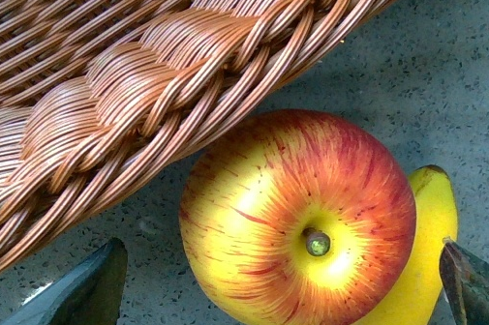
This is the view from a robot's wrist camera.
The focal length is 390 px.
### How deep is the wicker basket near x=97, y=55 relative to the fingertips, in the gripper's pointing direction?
61 mm

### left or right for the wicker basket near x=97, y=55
left

